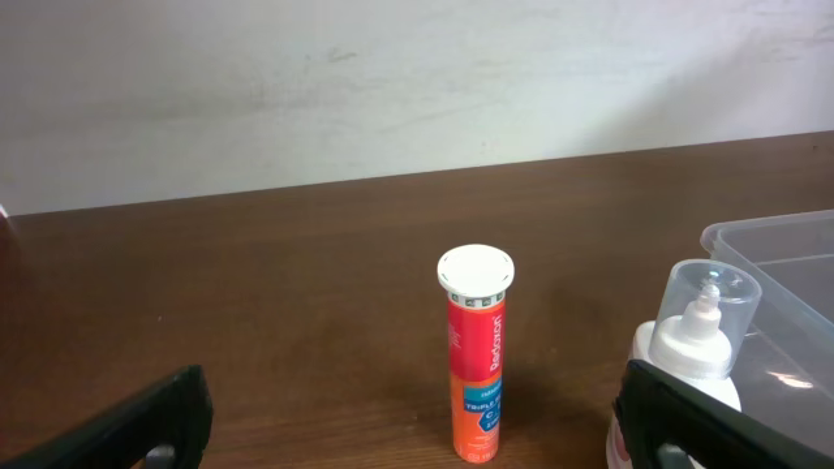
<question>For a grab at the centre of this view, which way should the robot correct to get the white bottle at (684,345), left or right?
A. left B. right</question>
<answer>B. right</answer>
<question>Suppose you stand behind the camera facing the same way. Which shoulder, right or left, is the container at (777,246) farther from?
A. left B. right</question>
<answer>A. left</answer>
